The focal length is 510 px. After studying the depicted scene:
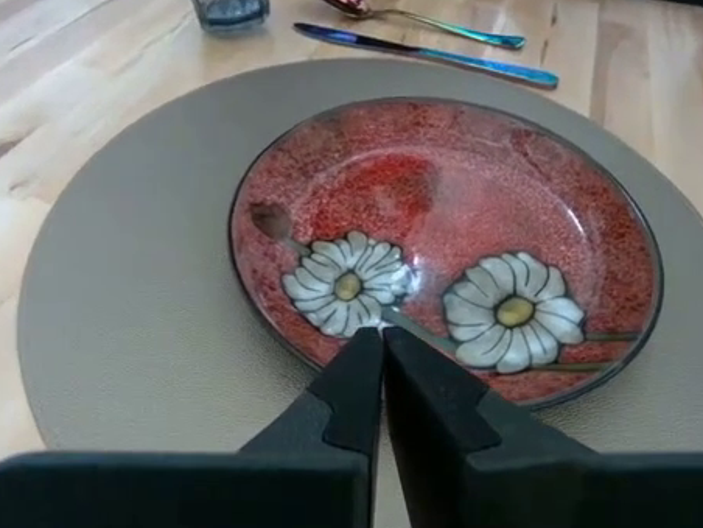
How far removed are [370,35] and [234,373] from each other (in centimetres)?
34.0

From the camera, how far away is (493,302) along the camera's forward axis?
0.825 feet

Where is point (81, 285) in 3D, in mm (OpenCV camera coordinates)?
(-140, 11, 254)

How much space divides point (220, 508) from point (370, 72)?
15.86 inches

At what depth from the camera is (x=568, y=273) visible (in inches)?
10.34

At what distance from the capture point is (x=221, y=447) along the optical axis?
8.11 inches

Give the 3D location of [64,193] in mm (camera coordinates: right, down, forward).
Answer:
(-174, -42, 297)

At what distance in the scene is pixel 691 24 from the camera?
484 mm

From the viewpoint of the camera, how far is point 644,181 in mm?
329

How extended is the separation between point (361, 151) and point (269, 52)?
0.169 metres

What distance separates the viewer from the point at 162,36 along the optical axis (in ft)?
1.403

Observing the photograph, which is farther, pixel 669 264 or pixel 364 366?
pixel 669 264

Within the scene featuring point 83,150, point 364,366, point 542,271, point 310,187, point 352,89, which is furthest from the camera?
point 352,89

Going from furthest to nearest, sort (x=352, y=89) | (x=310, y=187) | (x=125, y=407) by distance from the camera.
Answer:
(x=352, y=89) > (x=310, y=187) > (x=125, y=407)

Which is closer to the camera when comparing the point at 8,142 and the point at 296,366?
the point at 296,366

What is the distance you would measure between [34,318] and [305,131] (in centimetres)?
17.8

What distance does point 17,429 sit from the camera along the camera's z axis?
0.206 metres

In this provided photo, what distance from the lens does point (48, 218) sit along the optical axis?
0.283 meters

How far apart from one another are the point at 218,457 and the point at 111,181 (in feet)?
1.026

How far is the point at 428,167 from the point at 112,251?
7.47 inches

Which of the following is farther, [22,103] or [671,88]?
[671,88]

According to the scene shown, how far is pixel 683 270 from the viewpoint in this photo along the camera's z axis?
0.924 ft

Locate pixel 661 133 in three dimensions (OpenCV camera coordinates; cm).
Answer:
(22.2, -9.4, 36.6)
